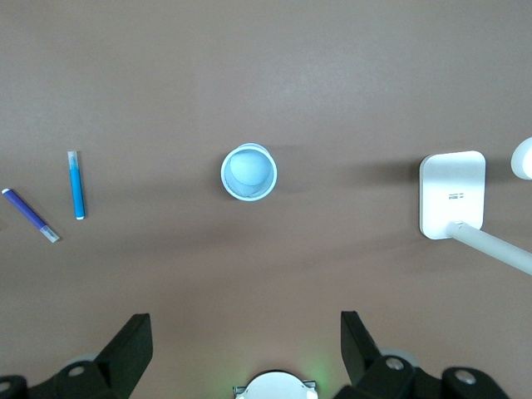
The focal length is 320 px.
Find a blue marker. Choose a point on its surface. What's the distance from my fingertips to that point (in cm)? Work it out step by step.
Where the fingertips would meet: pixel (246, 317), depth ≈ 16.4 cm
Blue marker: pixel (10, 194), depth ≈ 60.8 cm
Forward = object depth - fingertip depth = 60.8 - 16.4 = 44.4 cm
Right of the fingertips ≈ -48.1 cm
Down from the fingertips ≈ -7.1 cm
Distance = sqrt(forward^2 + right^2 + down^2) = sqrt(44.4^2 + (-48.1)^2 + (-7.1)^2) = 65.8 cm
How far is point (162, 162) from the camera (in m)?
0.61
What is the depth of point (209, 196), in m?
0.62
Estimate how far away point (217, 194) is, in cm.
62.2
